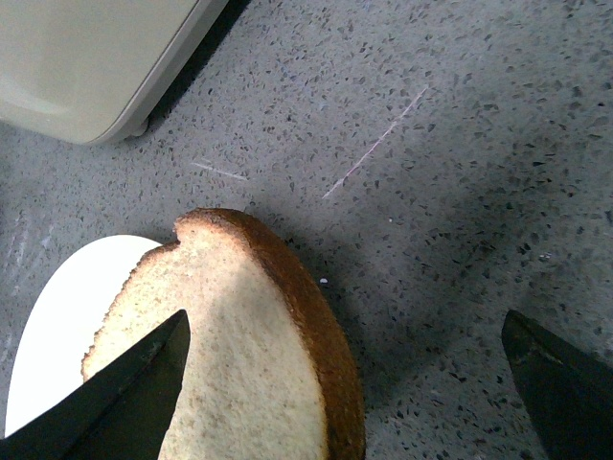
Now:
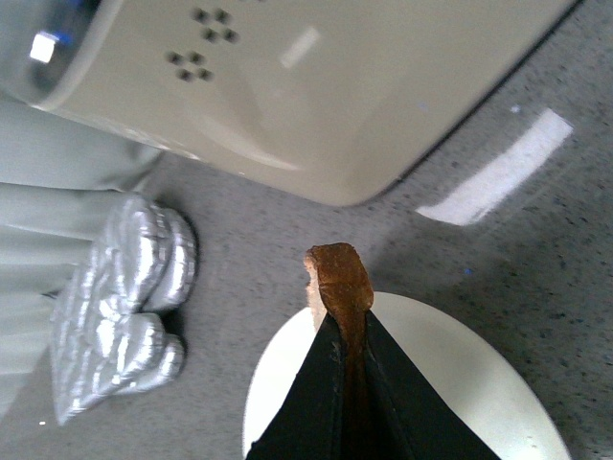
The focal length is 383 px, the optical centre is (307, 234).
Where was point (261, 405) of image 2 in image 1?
[25, 386]
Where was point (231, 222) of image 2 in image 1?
[26, 185]
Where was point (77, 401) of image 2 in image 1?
out of view
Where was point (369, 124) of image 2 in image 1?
[46, 19]
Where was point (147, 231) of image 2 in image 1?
out of view
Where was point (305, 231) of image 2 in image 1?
[87, 184]
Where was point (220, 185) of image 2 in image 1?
[19, 144]
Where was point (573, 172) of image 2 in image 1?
[303, 84]
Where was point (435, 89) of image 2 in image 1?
out of view
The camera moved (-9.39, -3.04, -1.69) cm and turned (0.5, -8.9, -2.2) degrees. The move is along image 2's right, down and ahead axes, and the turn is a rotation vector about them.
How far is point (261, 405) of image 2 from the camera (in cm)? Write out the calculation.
Same point in image 1: (25, 386)
Lens distortion: small
Corrected for the turn = (25, 386) rotated by (-0.5, 8.9, 2.2) degrees = (102, 367)
Parallax in x = 102 - 261 = -159 px
Pixels from centre = 102 - 307 = -205 px
Depth = (focal length * move right - pixels from centre * move ahead) / parallax = (383 * (-9.39) - (-205) * (-1.69)) / (-159) = (-3596.37 - 346.45) / (-159) = -3942.82 / (-159) = 24.8 cm
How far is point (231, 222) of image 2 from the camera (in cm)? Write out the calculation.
Same point in image 1: (26, 185)
Lens distortion: small
Corrected for the turn = (26, 185) rotated by (-0.5, 8.9, 2.2) degrees = (111, 184)
Parallax in x = 111 - 231 = -120 px
Pixels from centre = 111 - 307 = -196 px
Depth = (focal length * move right - pixels from centre * move ahead) / parallax = (383 * (-9.39) - (-196) * (-1.69)) / (-120) = (-3596.37 - 331.24) / (-120) = -3927.61 / (-120) = 32.7 cm
